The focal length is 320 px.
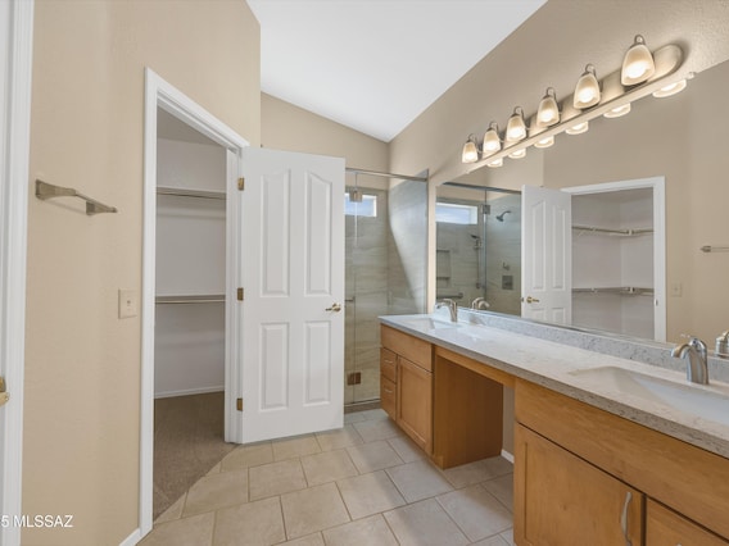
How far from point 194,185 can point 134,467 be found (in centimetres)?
263

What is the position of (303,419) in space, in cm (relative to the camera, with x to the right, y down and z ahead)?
(-45, 109, 237)

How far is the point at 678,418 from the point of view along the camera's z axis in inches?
31.5

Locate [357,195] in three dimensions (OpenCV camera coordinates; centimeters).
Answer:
(-6, -76, 312)

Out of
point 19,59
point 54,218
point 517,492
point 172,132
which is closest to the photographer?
point 19,59

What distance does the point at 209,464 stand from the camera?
2.04 m

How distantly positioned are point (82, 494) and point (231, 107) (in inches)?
85.8

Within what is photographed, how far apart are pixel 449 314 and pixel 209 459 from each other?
203 centimetres

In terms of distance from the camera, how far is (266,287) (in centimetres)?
229

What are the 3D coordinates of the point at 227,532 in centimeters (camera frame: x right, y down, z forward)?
(-63, 121, 150)

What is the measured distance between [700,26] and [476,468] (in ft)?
7.86

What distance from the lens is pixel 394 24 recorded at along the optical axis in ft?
7.15

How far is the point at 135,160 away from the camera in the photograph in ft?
4.73

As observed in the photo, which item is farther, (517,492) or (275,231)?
(275,231)

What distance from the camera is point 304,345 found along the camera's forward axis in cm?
238

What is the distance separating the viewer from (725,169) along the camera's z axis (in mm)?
1107

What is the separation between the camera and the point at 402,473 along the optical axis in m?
1.91

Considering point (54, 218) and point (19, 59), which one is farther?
point (54, 218)

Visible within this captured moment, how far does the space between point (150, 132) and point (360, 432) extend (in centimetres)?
230

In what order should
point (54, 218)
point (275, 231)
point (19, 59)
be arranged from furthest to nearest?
point (275, 231) → point (54, 218) → point (19, 59)

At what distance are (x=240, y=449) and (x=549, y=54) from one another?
321 centimetres

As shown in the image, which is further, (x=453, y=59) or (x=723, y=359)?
(x=453, y=59)

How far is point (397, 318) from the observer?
2631 millimetres
